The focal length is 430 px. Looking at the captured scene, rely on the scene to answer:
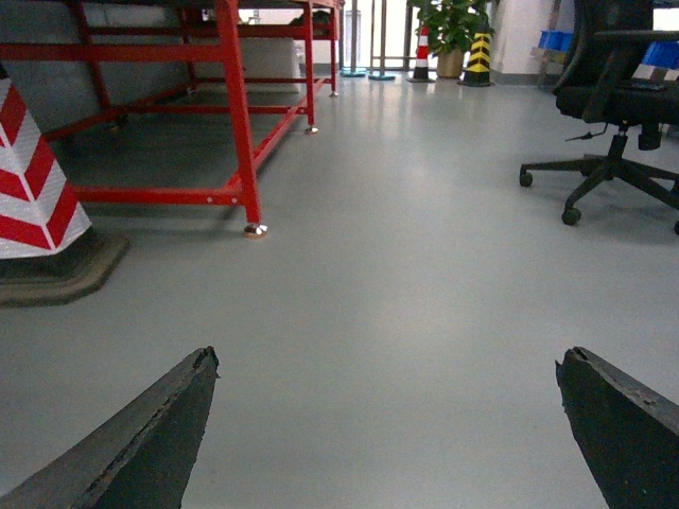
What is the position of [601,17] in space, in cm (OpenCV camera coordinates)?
(84.2, -81.9, 140.4)

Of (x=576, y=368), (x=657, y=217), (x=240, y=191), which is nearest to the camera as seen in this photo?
(x=576, y=368)

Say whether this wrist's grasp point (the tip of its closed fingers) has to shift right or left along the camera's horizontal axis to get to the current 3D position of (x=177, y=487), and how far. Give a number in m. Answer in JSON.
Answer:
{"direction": "left", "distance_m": 0.043}

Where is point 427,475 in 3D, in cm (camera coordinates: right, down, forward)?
(13.1, 34.8, 69.4)

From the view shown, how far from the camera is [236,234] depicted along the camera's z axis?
1.415m

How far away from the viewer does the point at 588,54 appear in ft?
4.701

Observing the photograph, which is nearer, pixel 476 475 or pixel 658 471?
pixel 658 471

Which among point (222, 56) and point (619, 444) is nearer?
point (619, 444)

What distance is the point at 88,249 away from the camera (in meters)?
1.212

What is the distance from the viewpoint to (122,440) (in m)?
0.071

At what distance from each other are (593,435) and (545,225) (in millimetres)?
1561

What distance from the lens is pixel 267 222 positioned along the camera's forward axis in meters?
1.508

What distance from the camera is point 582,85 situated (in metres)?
1.496

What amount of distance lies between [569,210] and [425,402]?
103.0cm

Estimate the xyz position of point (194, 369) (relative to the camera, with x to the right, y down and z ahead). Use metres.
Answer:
(-0.033, 0.023, 0.091)

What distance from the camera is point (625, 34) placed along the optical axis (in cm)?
122.4

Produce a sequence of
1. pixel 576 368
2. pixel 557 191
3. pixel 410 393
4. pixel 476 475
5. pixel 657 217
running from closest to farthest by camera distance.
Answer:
pixel 576 368
pixel 476 475
pixel 410 393
pixel 657 217
pixel 557 191

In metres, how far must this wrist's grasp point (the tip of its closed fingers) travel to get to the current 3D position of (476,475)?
0.706

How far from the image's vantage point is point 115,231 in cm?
143.5

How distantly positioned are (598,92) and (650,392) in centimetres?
156.1

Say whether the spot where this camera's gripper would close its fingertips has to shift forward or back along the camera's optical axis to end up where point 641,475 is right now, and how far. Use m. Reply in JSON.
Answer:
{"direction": "back", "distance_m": 0.026}

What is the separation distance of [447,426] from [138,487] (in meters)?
0.779

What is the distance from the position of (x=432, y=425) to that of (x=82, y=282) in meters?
0.951

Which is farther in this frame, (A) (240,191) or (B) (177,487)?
(A) (240,191)

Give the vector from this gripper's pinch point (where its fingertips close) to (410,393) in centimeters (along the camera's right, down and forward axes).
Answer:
(11.5, 23.5, 73.9)

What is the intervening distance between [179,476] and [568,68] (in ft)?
5.830

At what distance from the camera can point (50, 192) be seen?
1094 millimetres
